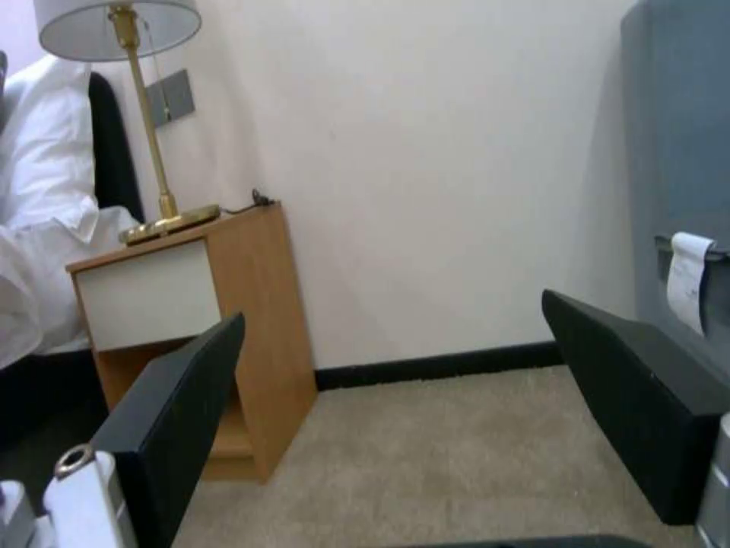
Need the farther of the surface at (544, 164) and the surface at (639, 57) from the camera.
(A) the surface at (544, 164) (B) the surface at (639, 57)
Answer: A
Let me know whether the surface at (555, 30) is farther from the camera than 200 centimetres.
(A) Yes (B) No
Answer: B
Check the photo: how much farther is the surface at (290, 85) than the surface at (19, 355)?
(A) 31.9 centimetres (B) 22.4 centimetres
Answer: B
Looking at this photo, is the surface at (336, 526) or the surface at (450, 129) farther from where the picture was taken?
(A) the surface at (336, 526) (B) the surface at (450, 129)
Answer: B
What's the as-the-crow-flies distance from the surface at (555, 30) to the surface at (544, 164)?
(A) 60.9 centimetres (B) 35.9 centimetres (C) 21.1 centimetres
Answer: C
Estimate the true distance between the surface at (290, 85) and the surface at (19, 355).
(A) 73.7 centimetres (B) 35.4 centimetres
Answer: A
